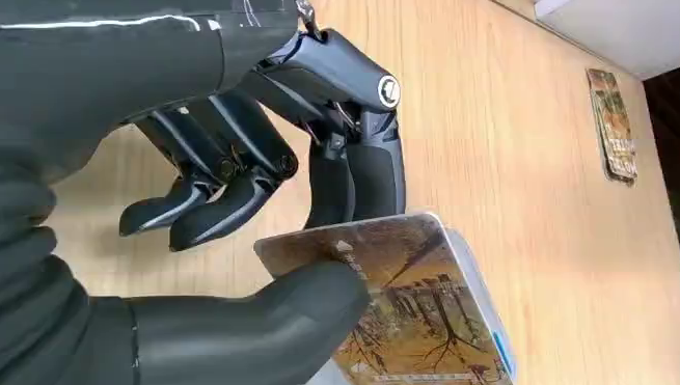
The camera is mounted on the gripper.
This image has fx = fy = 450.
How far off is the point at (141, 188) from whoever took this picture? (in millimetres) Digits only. 176
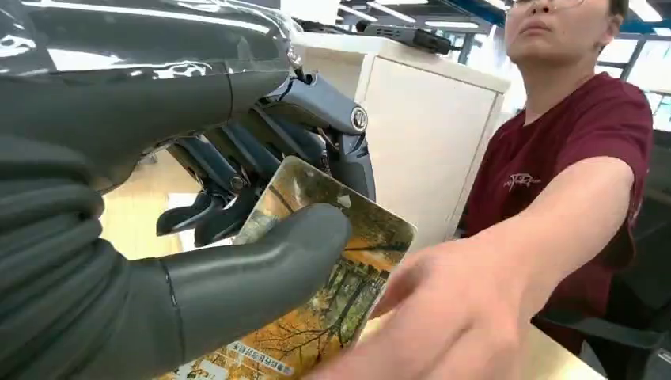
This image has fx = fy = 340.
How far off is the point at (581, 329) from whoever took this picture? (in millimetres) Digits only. 444
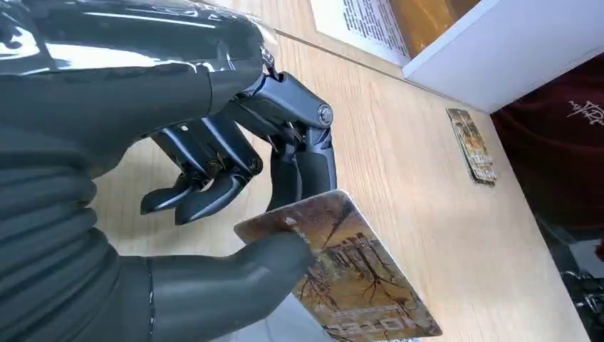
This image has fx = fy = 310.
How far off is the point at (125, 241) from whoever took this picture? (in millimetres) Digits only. 154
